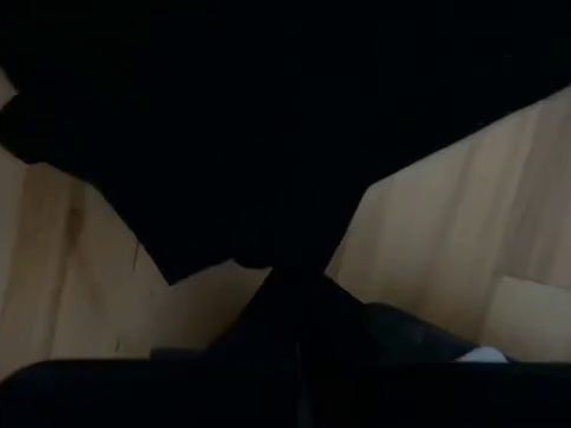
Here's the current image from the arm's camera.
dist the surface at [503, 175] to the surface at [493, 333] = 7 centimeters
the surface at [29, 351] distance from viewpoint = 16 centimeters
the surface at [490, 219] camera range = 17 centimeters
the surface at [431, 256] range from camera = 17 centimeters
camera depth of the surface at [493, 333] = 18 centimeters
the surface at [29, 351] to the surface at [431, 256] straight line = 18 centimeters
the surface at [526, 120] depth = 17 centimeters
